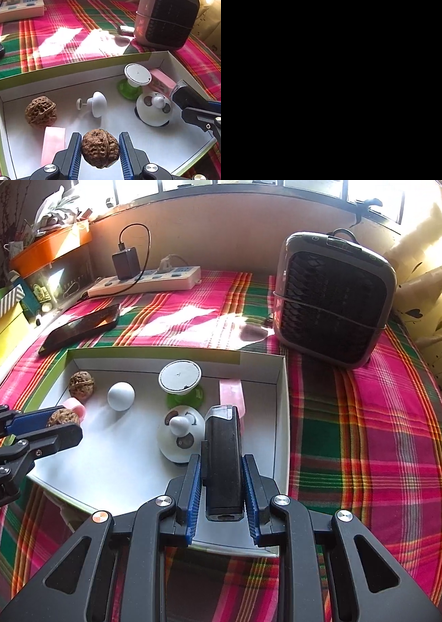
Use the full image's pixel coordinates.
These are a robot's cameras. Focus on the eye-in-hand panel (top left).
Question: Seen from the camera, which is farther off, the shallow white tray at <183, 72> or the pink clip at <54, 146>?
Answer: the shallow white tray

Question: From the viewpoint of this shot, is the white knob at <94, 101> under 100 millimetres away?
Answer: no

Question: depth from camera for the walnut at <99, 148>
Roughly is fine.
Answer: 101 millimetres

